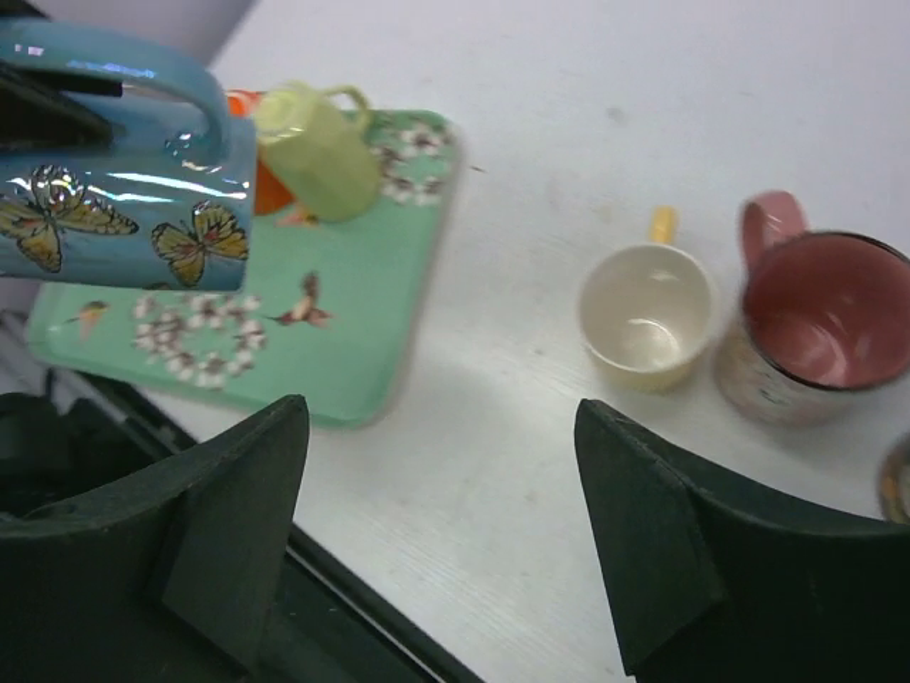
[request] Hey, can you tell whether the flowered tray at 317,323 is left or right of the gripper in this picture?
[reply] left
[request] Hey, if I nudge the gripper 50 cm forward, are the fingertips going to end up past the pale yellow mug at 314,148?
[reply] yes
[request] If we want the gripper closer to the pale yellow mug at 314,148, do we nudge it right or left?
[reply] left
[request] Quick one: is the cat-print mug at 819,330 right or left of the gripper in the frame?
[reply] right
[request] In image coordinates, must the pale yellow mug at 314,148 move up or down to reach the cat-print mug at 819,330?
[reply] down
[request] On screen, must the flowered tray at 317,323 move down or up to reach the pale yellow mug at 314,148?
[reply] up
